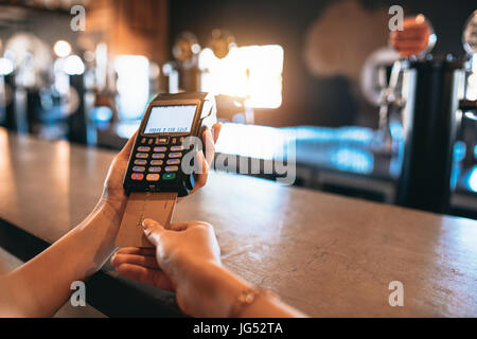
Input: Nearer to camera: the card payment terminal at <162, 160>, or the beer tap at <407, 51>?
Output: The card payment terminal.
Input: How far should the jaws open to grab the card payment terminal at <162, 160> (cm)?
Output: 8.6 centimeters.
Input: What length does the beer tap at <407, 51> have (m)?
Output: 0.281 meters.
